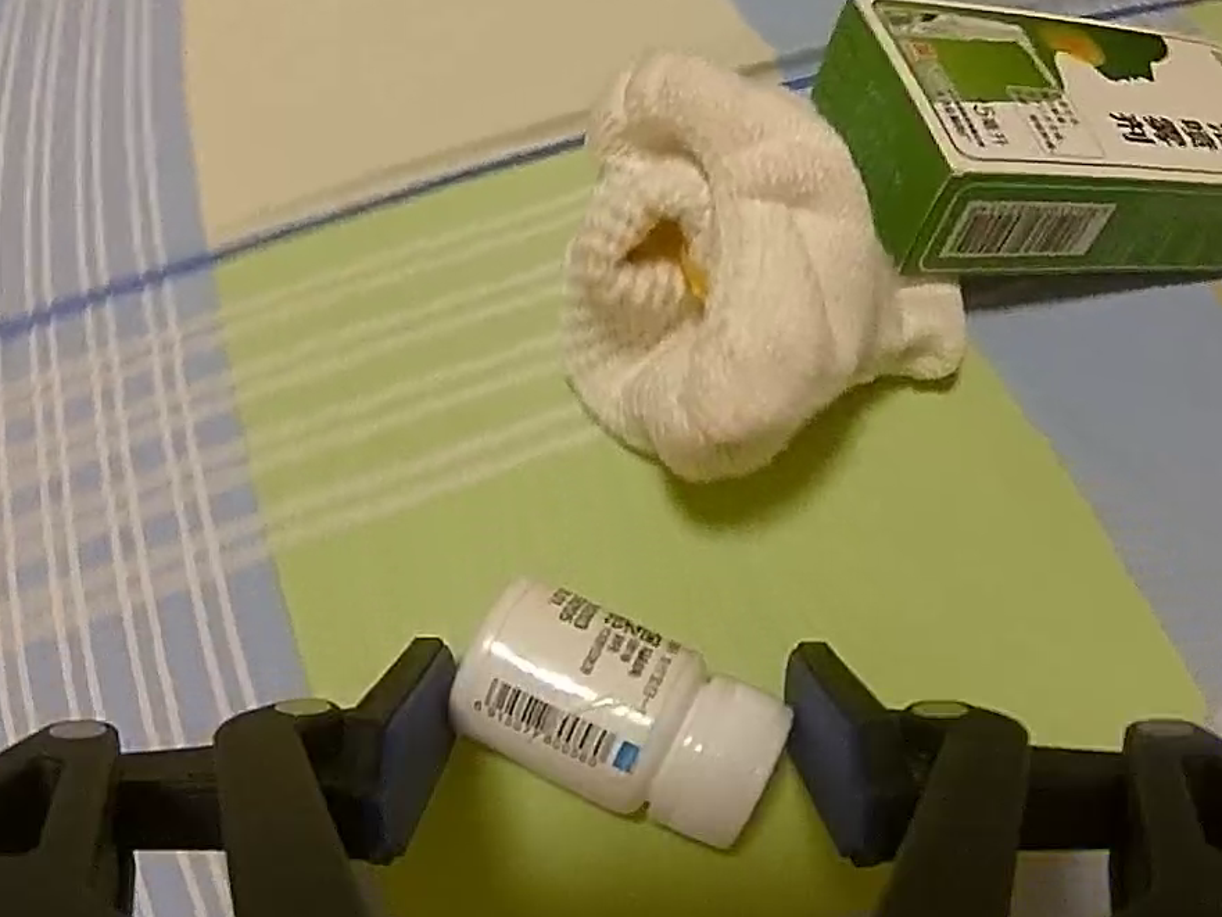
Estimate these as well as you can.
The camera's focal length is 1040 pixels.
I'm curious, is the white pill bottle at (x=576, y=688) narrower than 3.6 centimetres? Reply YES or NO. YES.
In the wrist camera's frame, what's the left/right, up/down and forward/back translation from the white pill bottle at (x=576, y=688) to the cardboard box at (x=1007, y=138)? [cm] Right by 8 centimetres, up by 9 centimetres and forward by 4 centimetres.
